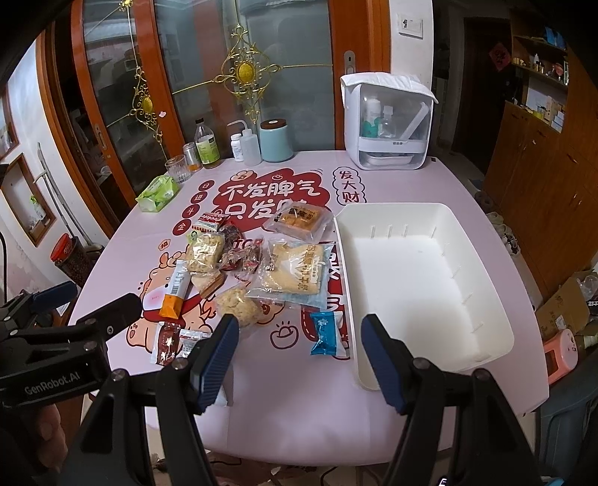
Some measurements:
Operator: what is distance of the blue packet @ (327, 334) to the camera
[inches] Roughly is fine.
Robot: Looks like 12 in.
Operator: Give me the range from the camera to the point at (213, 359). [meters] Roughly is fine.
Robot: Roughly 0.08 m.
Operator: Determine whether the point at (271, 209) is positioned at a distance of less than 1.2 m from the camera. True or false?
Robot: True.
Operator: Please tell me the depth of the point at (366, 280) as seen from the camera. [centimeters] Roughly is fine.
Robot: It's 39 cm away.
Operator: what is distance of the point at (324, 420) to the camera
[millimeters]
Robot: Its depth is about 248 mm.
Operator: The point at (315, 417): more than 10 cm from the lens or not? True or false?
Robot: True.
